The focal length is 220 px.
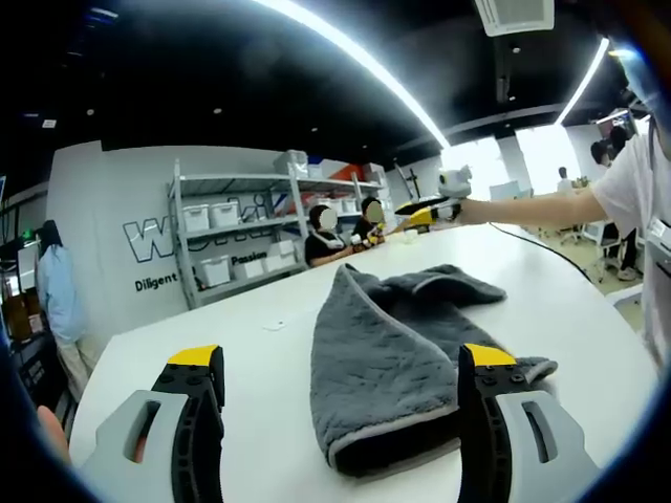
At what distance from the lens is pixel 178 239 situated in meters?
2.02

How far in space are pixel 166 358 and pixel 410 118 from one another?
450.6 cm

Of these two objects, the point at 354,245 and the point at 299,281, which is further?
the point at 354,245

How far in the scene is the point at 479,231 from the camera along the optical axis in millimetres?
1129

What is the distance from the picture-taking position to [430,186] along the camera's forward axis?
559.4cm

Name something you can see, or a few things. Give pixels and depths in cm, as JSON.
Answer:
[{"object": "white counter", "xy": [241, 346], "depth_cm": 35.2}, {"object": "rumpled grey terry towel", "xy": [404, 362], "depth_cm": 18.4}]

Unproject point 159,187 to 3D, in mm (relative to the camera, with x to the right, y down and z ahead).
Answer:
(-2090, -756, 1881)

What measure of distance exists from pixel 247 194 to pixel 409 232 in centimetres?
233.2

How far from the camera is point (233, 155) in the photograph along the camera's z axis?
2.73 metres

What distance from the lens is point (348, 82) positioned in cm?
218.4

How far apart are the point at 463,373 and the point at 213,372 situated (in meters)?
0.12

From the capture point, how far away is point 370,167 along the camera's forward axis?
5.14 metres

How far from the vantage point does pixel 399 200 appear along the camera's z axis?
5781 mm

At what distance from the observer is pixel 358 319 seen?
31.3 cm

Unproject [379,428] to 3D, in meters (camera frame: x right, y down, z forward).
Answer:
(0.021, 0.095, 0.091)

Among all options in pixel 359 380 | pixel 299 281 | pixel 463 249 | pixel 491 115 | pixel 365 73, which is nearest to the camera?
pixel 359 380

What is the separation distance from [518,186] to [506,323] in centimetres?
568.1

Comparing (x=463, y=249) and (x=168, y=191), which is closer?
(x=463, y=249)
